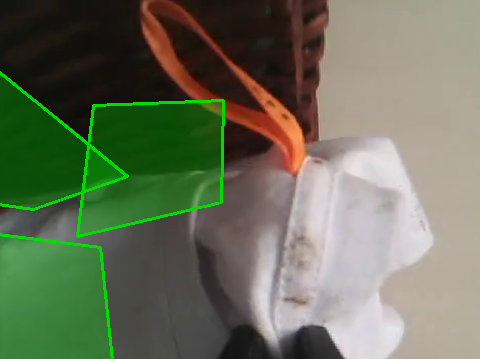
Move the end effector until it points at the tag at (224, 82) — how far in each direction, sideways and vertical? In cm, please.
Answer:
1.7 cm to the left, 5.7 cm up.
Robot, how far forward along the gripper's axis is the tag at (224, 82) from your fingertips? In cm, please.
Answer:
About 8.2 cm.
